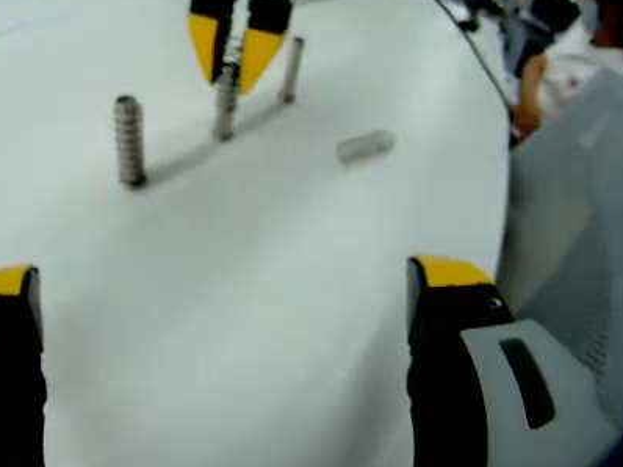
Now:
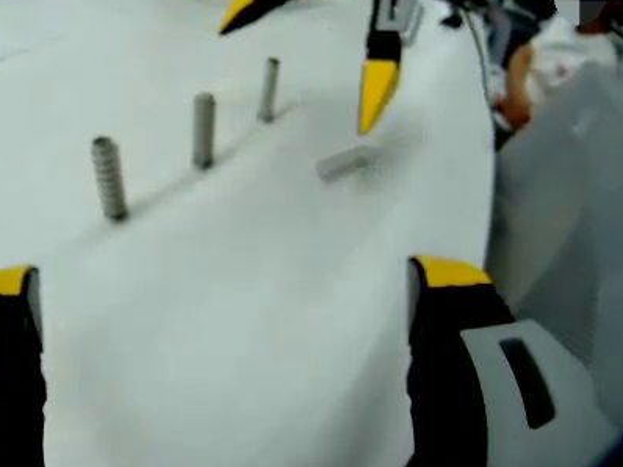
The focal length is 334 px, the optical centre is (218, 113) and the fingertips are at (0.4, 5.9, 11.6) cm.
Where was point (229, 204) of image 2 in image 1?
[246, 179]
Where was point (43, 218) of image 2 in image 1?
[55, 183]
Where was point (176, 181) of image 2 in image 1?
[194, 151]
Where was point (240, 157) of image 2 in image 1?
[259, 133]
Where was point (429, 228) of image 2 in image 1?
[444, 219]
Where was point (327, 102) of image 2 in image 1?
[349, 86]
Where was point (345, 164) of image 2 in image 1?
[364, 148]
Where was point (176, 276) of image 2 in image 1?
[192, 247]
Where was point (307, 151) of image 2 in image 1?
[326, 132]
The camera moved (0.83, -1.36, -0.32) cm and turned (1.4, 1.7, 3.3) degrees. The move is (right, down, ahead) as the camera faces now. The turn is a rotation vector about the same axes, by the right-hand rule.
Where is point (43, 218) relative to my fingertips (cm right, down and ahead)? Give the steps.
Same point in image 1: (55, 183)
Lens distortion: too large to triangulate
Estimated depth ≈ 18.6 cm
Right of the camera ≈ -11.3 cm
Down from the camera ≈ 6.8 cm
From the fingertips = (right, down, depth) - fingertips = (-11.3, 6.8, 18.6) - (0.4, 5.9, 11.6) = (-11.7, 0.9, 7.0) cm
Between the fingers? no
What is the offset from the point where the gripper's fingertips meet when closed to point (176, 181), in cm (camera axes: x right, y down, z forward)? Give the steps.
Same point in image 1: (194, 151)
Lens distortion: small
With the camera's turn undone = (194, 151) rotated by (-1.4, -1.7, -3.3) degrees = (186, 161)
Shift in y = 161 - 181 = -20 px
Pixels from centre = 161 - 113 = 48 px
Depth = (focal length · move down - pixels from centre · move ahead) / shift = (334 · (-1.36) - 48 · (-0.32)) / (-20) = (-454.24 - (-15.36)) / (-20) = -438.88 / (-20) = 21.9 cm
Right of the camera = (x - centre x) · depth / focal length = (176 - 218) · 21.9 / 334 = -2.8 cm
Down from the camera = (y - centre y) · depth / focal length = (181 - 113) · 21.9 / 334 = 4.5 cm
From the fingertips = (right, down, depth) - fingertips = (-2.8, 4.5, 21.9) - (0.4, 5.9, 11.6) = (-3.2, -1.4, 10.3) cm
Between the fingers? no
